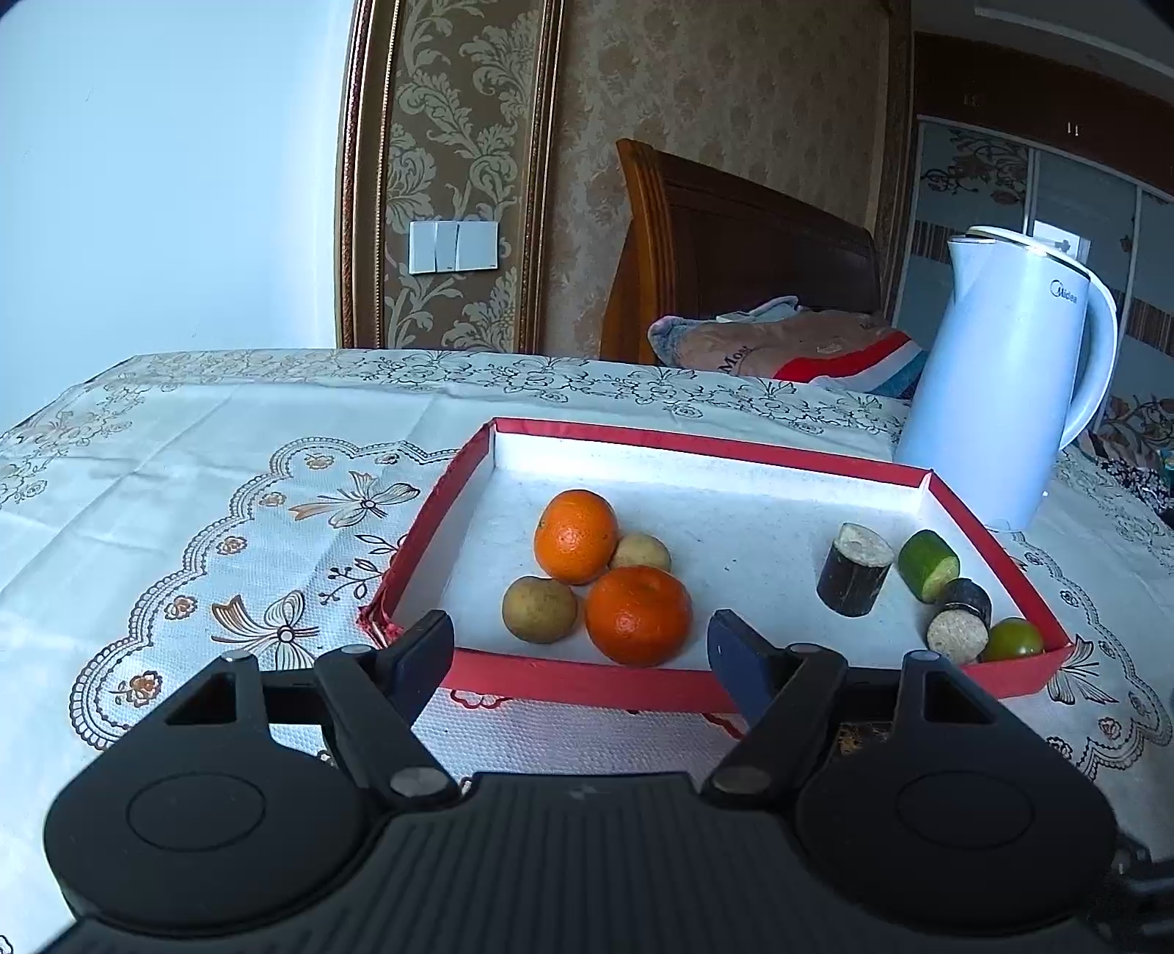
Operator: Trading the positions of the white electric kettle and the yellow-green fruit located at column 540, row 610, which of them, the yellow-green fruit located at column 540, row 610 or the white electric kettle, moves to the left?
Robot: the white electric kettle
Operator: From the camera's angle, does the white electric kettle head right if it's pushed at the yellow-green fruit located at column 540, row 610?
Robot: no
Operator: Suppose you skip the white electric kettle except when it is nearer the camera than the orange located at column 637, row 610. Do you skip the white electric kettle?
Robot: yes
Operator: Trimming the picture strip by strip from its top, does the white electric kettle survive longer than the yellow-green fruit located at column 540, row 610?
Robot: no
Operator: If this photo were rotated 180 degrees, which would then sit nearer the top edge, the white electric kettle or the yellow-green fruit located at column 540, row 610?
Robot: the yellow-green fruit
